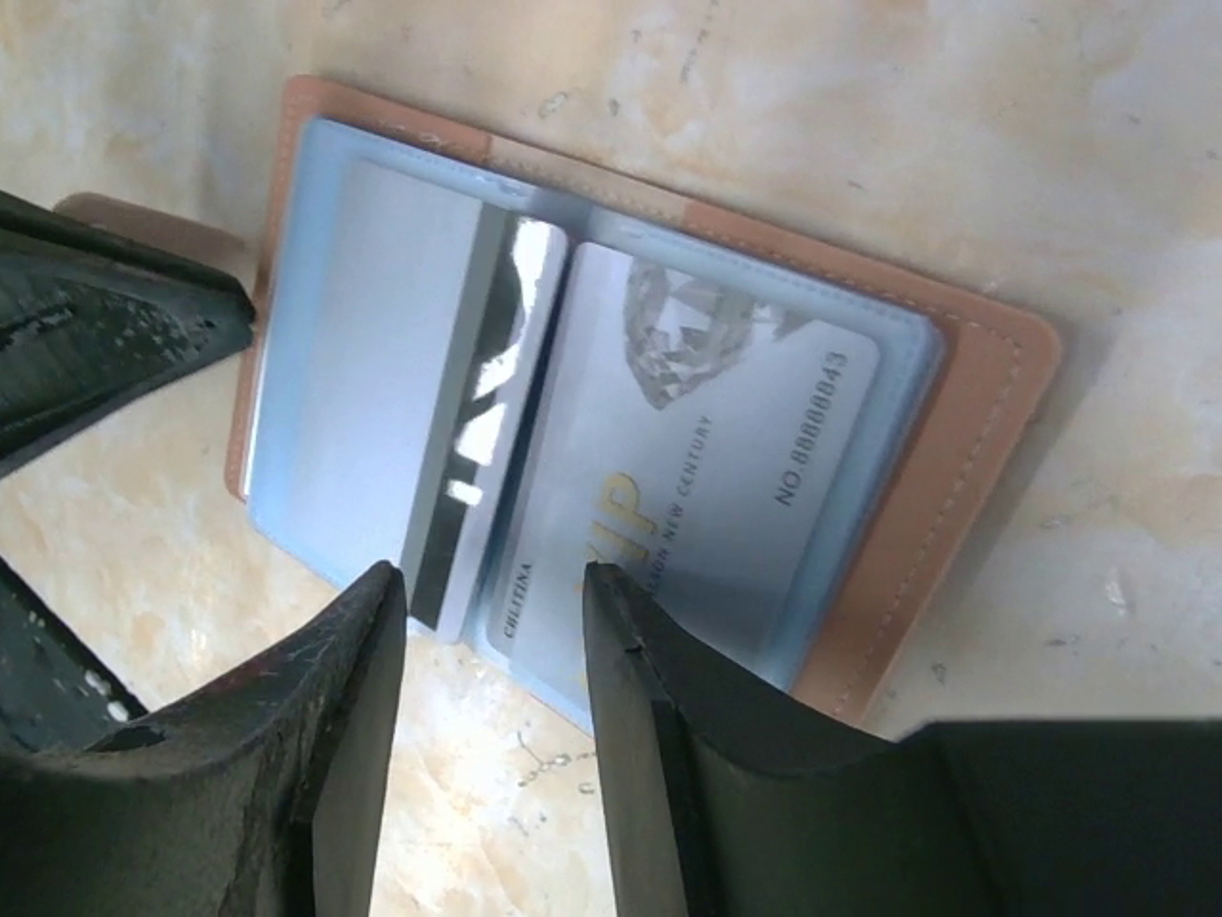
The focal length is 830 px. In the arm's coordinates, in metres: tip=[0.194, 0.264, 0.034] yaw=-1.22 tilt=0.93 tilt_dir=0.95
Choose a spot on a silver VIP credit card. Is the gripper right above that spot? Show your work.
Silver VIP credit card: pixel (707, 386)
Going straight down, the gripper lands at: (534, 564)
Error right in the image ≈ 0.034 m
Error up in the image ≈ 0.035 m
Image right, in the arm's axes = (cos(yaw), sin(yaw)) = (cos(-1.22), sin(-1.22)) = (0.344, -0.939)
Image up, in the arm's axes = (-sin(yaw), cos(yaw)) = (0.939, 0.344)
Move = error right · image right + error up · image up = 0.034 · (0.344, -0.939) + 0.035 · (0.939, 0.344) = (0.045, -0.020) m
Goal = tip + move = (0.194, 0.264) + (0.045, -0.020) = (0.239, 0.244) m
Distance to move = √(0.045² + (-0.020)²) = 0.049 m
Lined up (within 0.02 m)? 0.049 ≥ 0.02, so no
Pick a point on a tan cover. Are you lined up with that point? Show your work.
Tan cover: pixel (999, 363)
Going straight down, the gripper lands at: (534, 564)
Error right in the image ≈ 0.074 m
Error up in the image ≈ 0.039 m
Image right, in the arm's axes = (cos(yaw), sin(yaw)) = (cos(-1.22), sin(-1.22)) = (0.344, -0.939)
Image up, in the arm's axes = (-sin(yaw), cos(yaw)) = (0.939, 0.344)
Move = error right · image right + error up · image up = 0.074 · (0.344, -0.939) + 0.039 · (0.939, 0.344) = (0.062, -0.056) m
Goal = tip + move = (0.194, 0.264) + (0.062, -0.056) = (0.256, 0.208) m
Distance to move = √(0.062² + (-0.056)²) = 0.084 m
Lined up (within 0.02 m)? 0.084 ≥ 0.02, so no
